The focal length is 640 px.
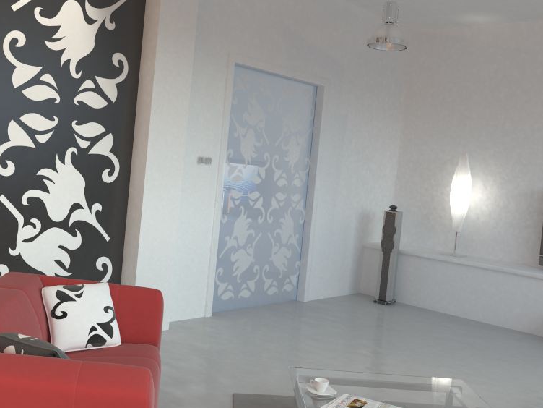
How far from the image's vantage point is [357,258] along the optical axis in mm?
8132

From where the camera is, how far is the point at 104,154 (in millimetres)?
5207

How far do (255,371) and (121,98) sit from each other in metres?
2.43

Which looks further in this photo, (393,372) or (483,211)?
(483,211)

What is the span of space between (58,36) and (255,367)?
2883mm

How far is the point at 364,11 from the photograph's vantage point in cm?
766

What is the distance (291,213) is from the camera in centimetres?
719

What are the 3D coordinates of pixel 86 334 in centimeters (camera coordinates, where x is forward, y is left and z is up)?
(360, 103, -72)

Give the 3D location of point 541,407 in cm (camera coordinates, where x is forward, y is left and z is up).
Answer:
(452, -190, -143)

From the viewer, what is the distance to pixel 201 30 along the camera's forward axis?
229 inches

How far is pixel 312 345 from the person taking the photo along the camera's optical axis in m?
5.58

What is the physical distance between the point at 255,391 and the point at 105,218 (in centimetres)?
194

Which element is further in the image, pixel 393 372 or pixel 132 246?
pixel 132 246

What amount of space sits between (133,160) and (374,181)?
3.78 m

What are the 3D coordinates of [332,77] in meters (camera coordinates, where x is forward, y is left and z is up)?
(7.34, -0.70, 1.46)

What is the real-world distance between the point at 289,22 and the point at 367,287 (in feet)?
11.4

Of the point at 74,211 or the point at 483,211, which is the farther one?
the point at 483,211

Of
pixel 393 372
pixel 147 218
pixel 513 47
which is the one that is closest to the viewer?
pixel 393 372

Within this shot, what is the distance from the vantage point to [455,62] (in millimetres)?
8071

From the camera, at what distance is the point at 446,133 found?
26.7 feet

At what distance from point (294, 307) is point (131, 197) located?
8.15ft

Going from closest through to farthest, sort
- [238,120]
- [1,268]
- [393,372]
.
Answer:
[1,268] < [393,372] < [238,120]

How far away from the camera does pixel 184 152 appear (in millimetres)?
5568
